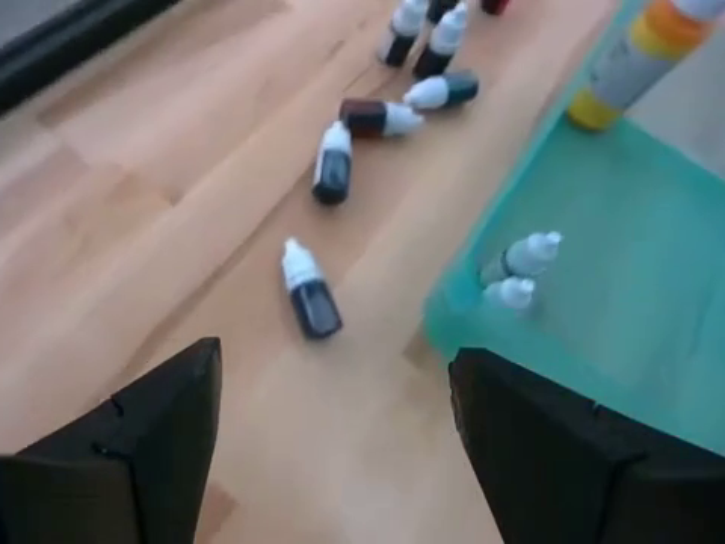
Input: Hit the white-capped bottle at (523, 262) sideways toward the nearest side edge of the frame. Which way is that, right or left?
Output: right
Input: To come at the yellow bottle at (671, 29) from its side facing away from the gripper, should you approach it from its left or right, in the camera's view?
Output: right
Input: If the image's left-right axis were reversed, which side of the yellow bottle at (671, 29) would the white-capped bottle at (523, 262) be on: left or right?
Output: right
